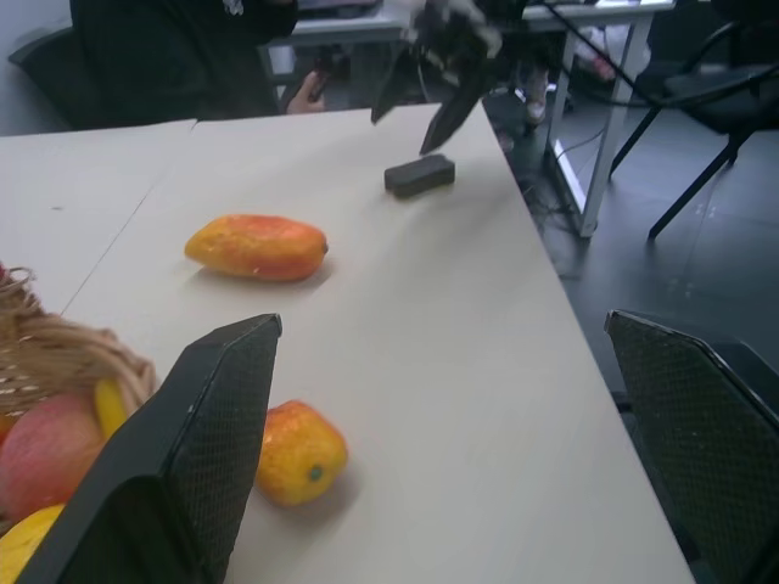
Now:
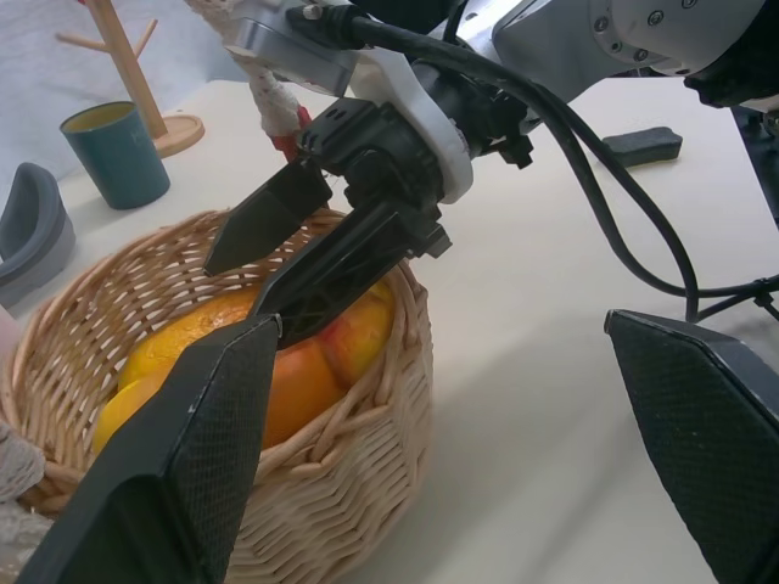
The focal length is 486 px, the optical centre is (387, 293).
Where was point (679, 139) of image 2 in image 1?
[452, 164]
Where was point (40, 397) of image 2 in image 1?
out of view
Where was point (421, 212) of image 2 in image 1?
moved
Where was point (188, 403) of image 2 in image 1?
on the gripper
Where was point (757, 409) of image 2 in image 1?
on the gripper
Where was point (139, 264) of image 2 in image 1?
out of view
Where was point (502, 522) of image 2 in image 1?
out of view
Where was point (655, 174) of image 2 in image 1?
[440, 197]
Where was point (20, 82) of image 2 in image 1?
out of view
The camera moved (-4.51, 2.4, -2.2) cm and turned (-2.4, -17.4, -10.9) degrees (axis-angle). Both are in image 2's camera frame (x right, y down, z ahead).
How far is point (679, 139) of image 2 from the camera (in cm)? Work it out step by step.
Match in image 1: (452, 164)
Lens distortion: small
With the camera's turn undone = (452, 164) rotated by (2.4, 17.4, 10.9) degrees = (644, 159)
Parallax in x = 644 − 679 = -35 px
Pixels from centre = 644 − 387 = 257 px
Depth = (focal length × move right − pixels from centre × move ahead) / parallax = (486 × (-4.51) − 257 × (-2.2)) / (-35) = (-2191.86 − (-565.4)) / (-35) = -1626.46 / (-35) = 46.5 cm
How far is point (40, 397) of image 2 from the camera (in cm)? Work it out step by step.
Match in image 1: out of view, so can't triangulate
Depth ≈ 23.9 cm
